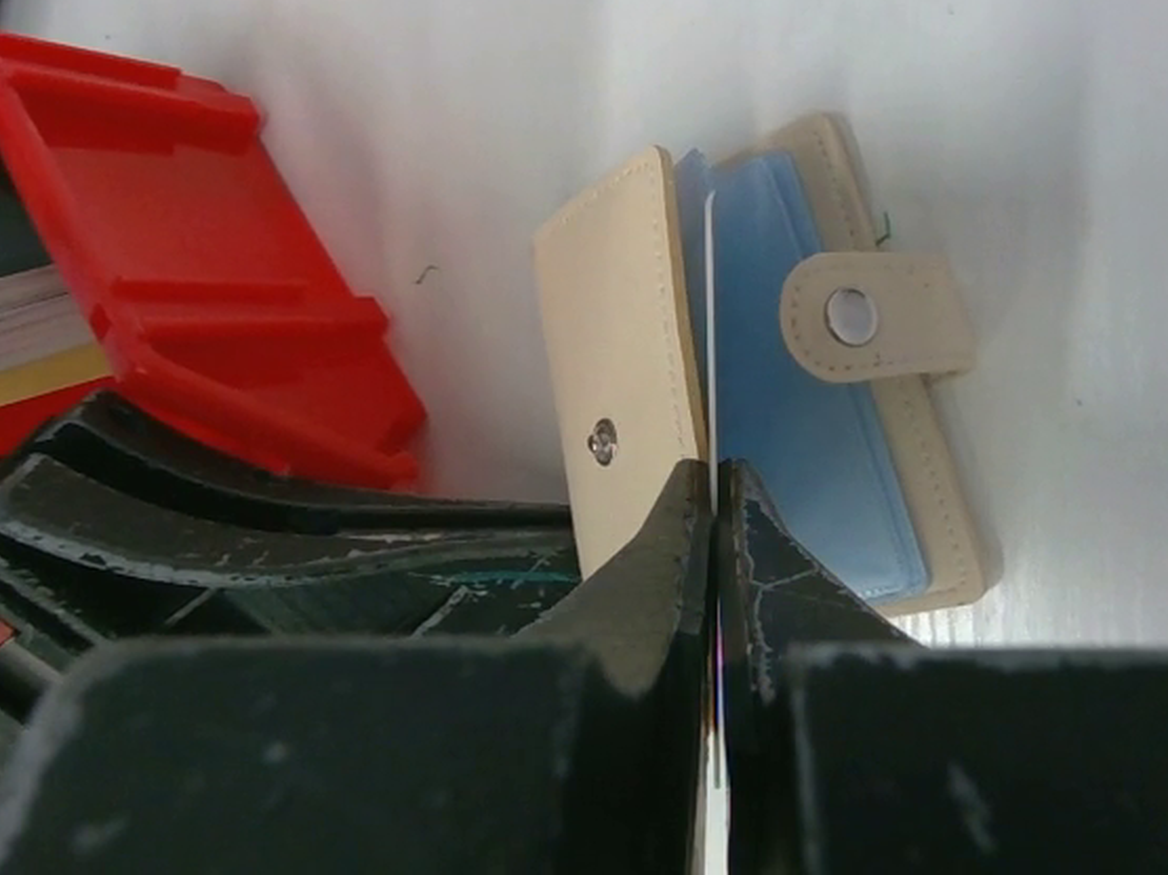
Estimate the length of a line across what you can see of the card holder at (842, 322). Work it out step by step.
Physical span ≈ 8.0 cm
Opposite edges: (559, 411), (973, 346)
Span in the image = √((973 - 559)² + (411 - 346)²) = 419 px
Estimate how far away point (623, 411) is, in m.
0.162
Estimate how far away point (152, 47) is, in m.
0.331
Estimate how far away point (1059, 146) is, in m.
0.167
